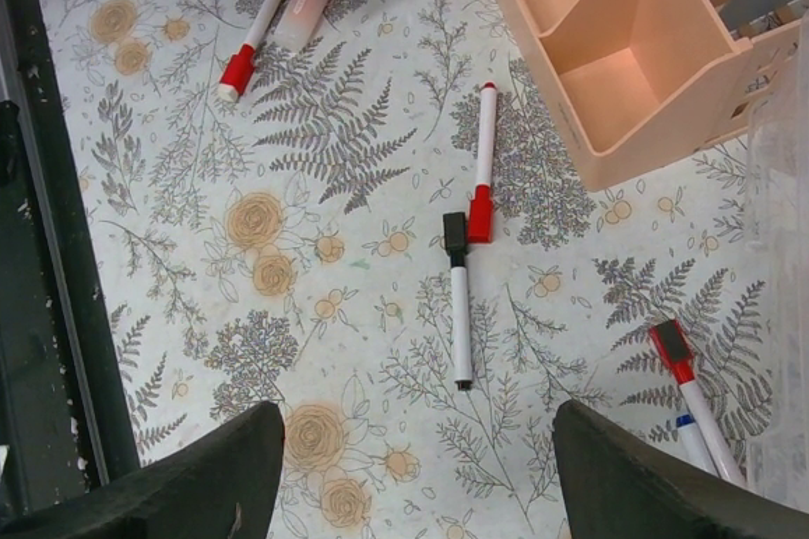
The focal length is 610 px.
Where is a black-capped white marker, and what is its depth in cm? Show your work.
Position in the image: (453, 221)
Endpoints: (454, 212), (463, 389)
Size in pixels = sqrt((463 - 454)**2 + (389 - 212)**2) = 177 px
Actual size ~ 10.4 cm
Depth = focal length * actual size / size in pixels = 610 * 10.4 / 177 = 35.8 cm
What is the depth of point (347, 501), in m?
0.340
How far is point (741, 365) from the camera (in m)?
0.319
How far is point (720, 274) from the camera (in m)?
0.332
